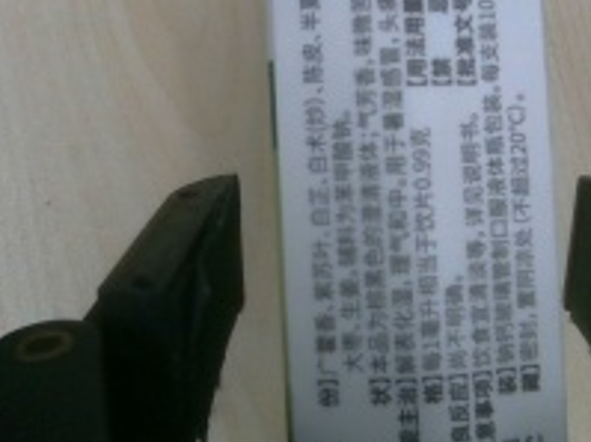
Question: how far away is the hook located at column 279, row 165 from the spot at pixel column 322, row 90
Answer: I can't tell, because I don't see any hook.

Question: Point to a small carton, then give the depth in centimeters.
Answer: column 402, row 164, 6.3 cm

